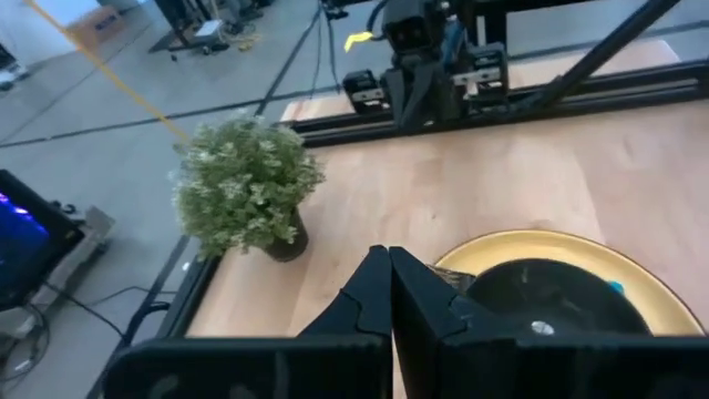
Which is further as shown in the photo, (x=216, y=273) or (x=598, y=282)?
(x=216, y=273)

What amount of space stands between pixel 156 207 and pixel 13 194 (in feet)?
2.250

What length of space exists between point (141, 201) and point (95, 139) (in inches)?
61.08

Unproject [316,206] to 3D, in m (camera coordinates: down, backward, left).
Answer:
(0.006, -0.603, 0.069)

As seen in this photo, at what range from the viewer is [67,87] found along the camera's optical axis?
4852mm

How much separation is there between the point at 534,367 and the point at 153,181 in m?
2.921

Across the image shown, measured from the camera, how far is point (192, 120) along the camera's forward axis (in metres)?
3.088

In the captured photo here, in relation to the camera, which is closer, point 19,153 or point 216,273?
point 216,273

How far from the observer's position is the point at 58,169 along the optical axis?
318.0 centimetres

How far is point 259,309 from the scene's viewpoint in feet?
1.626

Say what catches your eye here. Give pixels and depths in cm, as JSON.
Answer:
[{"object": "bowl", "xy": [555, 299], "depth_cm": 34.0}]

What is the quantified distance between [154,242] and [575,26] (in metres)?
3.080

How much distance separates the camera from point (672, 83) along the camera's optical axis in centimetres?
53.4

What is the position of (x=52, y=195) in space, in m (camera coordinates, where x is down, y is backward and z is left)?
(-0.058, -2.855, 2.455)

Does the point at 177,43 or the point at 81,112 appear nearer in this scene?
the point at 81,112

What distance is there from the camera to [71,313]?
1847 millimetres

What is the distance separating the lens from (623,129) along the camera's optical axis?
52.2cm

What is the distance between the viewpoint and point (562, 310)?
0.338 m
